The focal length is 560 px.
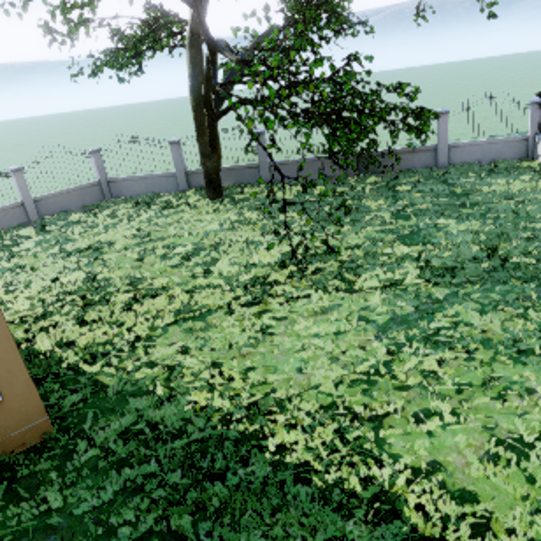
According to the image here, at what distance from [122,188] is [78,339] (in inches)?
586

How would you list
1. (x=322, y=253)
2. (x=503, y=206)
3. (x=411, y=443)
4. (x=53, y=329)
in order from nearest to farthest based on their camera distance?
(x=411, y=443) → (x=53, y=329) → (x=322, y=253) → (x=503, y=206)

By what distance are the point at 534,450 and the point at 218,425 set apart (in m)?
5.09

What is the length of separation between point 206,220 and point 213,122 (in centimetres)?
360

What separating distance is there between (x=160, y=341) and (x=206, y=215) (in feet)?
32.4

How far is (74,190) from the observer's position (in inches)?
1044

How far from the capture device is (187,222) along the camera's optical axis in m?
21.9

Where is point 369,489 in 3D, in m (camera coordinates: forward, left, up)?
(7.48, -1.40, -3.09)

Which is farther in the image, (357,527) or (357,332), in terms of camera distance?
(357,332)

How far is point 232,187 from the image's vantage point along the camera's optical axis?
84.6 ft

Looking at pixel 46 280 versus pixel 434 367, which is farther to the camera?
pixel 46 280

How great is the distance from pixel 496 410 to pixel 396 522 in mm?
3043

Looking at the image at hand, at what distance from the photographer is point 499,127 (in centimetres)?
3253

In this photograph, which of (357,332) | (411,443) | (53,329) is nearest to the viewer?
(411,443)

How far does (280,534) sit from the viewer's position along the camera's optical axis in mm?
7070

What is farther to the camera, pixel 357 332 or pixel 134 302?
pixel 134 302

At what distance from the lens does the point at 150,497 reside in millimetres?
8239

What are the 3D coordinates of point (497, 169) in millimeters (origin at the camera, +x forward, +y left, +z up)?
(23261, -9326, 3992)

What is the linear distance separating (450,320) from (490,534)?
6150 millimetres

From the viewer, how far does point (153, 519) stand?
7.64m

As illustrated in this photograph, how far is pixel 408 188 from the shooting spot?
72.3ft

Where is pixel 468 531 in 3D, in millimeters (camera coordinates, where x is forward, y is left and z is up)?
(6494, -2483, -3273)

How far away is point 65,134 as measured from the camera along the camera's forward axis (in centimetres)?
5885
